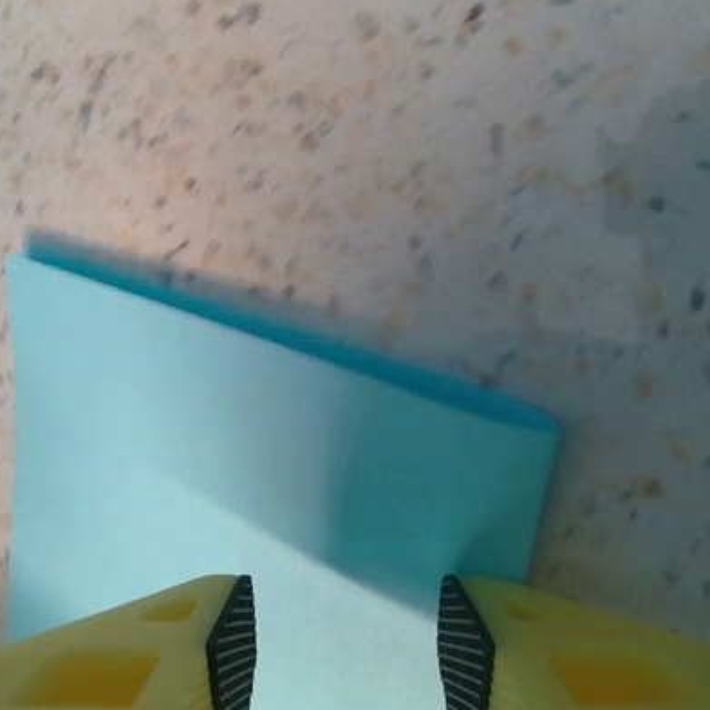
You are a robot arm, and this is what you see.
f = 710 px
The gripper's remaining advance to be level with the paper @ (199, 438) is 2.6cm.
Aligning the claw with the paper @ (199, 438) in the end effector's frame takes 2.3cm to the left and 1.0cm up.
